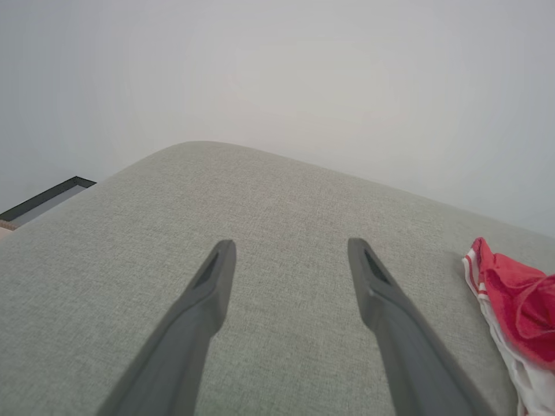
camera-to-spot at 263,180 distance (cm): 36.2
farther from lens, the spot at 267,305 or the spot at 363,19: spot at 363,19
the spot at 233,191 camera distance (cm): 33.4
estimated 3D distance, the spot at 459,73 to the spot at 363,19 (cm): 19.7
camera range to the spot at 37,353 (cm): 17.1
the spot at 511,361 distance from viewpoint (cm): 18.2
